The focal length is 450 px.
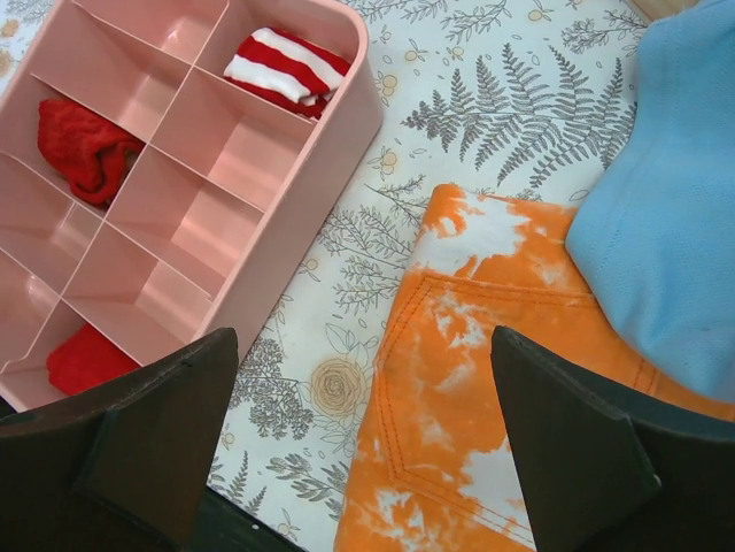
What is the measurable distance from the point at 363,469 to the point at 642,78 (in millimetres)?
285

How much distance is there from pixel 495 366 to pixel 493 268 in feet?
0.401

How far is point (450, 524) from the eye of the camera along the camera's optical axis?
0.246 m

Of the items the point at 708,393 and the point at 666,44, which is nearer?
the point at 708,393

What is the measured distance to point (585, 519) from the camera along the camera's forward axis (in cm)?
8.5

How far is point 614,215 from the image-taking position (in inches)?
9.35

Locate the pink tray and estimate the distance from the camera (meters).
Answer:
(345,104), 0.254 meters

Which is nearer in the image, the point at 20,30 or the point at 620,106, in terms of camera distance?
the point at 620,106

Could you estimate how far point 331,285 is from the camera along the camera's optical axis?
0.321 metres

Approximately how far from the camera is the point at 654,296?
220 millimetres

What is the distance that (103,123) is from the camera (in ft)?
1.023

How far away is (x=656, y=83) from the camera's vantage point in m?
0.261

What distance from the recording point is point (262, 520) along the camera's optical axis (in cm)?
31.2

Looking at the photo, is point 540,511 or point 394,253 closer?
point 540,511

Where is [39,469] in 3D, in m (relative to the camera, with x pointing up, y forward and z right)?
(-0.025, 0.060, -0.044)

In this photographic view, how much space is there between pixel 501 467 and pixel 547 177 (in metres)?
0.181

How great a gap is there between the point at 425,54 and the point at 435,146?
72 mm

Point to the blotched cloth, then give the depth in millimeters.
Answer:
(446,368), 268 millimeters

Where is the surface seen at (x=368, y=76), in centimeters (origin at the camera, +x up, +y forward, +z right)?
(12.0, 26.4, 0.0)
